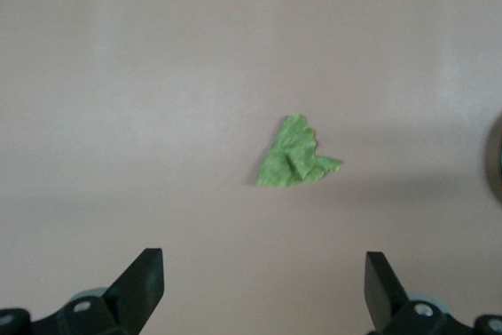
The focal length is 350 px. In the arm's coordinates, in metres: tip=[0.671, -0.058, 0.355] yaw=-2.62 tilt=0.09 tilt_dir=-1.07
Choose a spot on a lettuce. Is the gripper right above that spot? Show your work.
Lettuce: pixel (294, 154)
Going straight down, the gripper lands at: (279, 181)
Gap right in the image ≈ 0.022 m
Gap up in the image ≈ 0.039 m
Image right, in the arm's axes = (cos(yaw), sin(yaw)) = (cos(-2.62), sin(-2.62)) = (-0.867, -0.498)
Image up, in the arm's axes = (-sin(yaw), cos(yaw)) = (0.498, -0.867)
Move = gap right · image right + gap up · image up = 0.022 · (-0.867, -0.498) + 0.039 · (0.498, -0.867) = (0.000, -0.045) m
Target = tip + move = (0.671, -0.058) + (0.000, -0.045) = (0.671, -0.103) m
Length of the move = √(0.000² + (-0.045)²) = 0.045 m
Lined up (within 0.02 m)? 0.045 ≥ 0.02, so no
